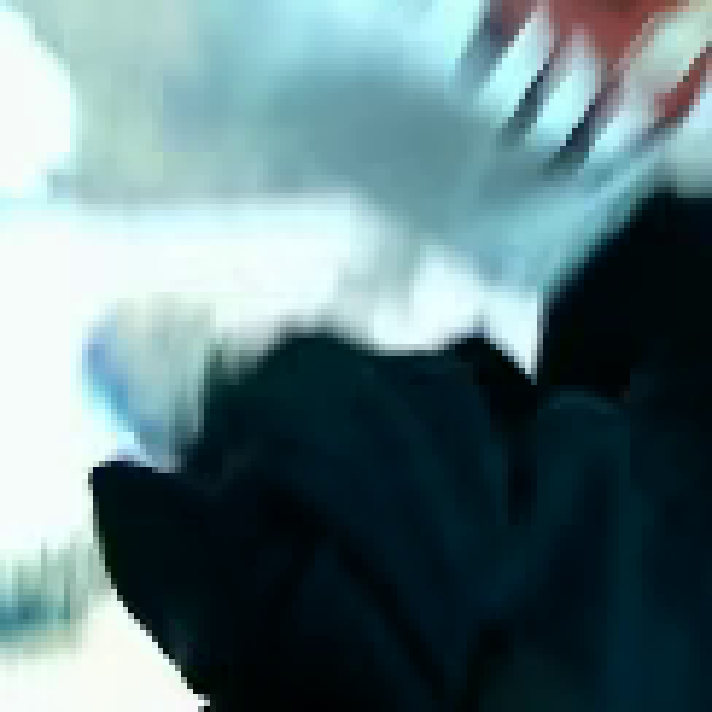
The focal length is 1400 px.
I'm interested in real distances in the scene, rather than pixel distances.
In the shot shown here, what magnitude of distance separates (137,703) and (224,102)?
19.7 cm

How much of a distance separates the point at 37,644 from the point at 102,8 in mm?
200

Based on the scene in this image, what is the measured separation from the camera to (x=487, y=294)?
1.672 feet

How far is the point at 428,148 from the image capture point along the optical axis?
494 millimetres

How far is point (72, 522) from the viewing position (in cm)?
43.8

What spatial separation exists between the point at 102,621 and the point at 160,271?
11.3 centimetres

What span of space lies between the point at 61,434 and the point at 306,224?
10.9 centimetres

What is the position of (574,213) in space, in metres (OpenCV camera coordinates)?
(0.081, -0.053, 0.520)

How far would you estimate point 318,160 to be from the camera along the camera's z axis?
1.579 feet

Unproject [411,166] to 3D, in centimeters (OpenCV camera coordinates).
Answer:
(1.9, -6.6, 49.3)

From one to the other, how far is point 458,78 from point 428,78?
1.1cm

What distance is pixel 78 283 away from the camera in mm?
441

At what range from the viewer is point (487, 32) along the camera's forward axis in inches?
18.94

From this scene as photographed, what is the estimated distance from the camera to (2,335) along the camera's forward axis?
430 millimetres

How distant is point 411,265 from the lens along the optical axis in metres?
0.495

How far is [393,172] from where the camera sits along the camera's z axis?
491 mm

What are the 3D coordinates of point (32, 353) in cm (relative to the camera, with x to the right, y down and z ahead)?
(-9.9, -0.1, 43.3)

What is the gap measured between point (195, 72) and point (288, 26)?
38mm
